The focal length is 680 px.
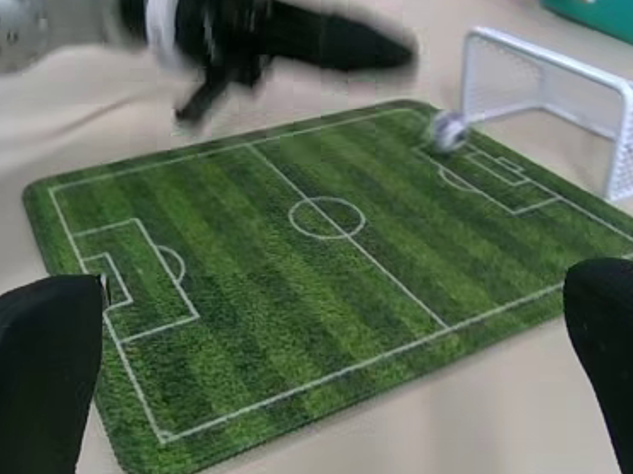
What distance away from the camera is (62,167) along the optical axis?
1.110ft

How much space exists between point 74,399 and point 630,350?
0.233 ft

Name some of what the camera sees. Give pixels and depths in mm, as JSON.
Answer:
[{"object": "goal", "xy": [575, 108], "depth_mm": 394}, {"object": "soccer ball", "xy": [446, 133], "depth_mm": 355}, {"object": "field mat", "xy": [338, 270], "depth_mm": 263}]

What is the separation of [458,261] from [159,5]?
18.3cm

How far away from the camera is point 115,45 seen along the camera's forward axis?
1.170 ft

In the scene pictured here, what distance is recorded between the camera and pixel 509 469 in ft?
0.607

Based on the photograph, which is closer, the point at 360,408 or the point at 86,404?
the point at 86,404

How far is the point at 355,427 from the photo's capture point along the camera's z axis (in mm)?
199

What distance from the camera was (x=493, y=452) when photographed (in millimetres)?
190

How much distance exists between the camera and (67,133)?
1.222ft

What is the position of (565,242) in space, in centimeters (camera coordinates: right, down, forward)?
(10.3, 0.2, 27.8)

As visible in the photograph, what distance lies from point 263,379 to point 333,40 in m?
0.173

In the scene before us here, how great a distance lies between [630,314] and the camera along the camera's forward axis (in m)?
0.082

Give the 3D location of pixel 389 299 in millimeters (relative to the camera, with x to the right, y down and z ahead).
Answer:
(27, 23, 248)

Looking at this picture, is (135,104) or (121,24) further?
(135,104)

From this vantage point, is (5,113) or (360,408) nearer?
(360,408)

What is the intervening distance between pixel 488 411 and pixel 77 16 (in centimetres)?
27.3

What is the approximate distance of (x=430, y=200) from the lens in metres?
0.309
